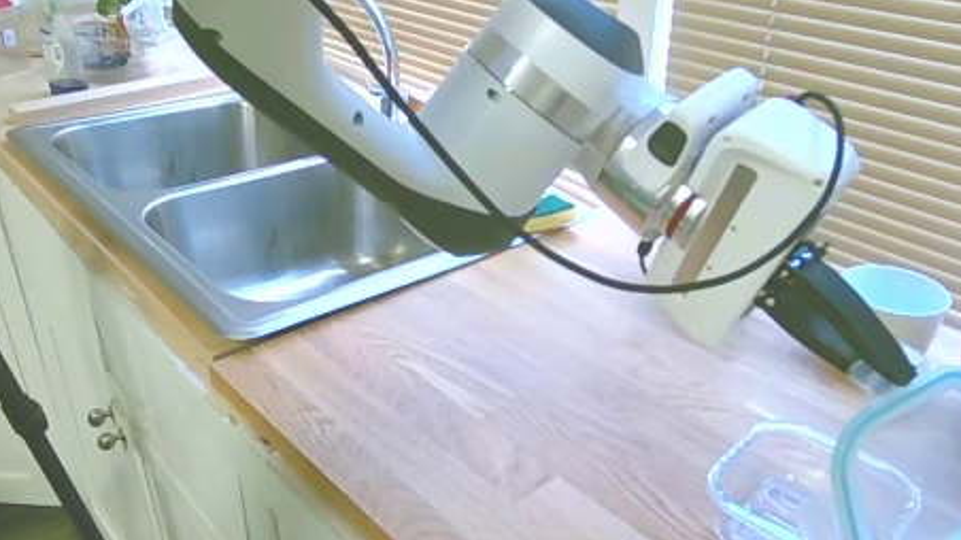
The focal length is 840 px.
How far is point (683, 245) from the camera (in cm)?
56.9
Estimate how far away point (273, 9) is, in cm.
37.6
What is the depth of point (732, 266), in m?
0.542
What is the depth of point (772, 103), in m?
0.475
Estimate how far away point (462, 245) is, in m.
0.512
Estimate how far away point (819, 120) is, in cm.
46.6
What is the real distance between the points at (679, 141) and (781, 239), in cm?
8.4
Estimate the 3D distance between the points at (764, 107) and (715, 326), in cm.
17.3
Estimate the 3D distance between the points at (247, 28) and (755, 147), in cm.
27.7
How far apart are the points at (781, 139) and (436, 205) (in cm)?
19.6
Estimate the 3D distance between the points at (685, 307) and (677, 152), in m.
0.143
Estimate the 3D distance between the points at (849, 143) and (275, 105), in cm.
30.8
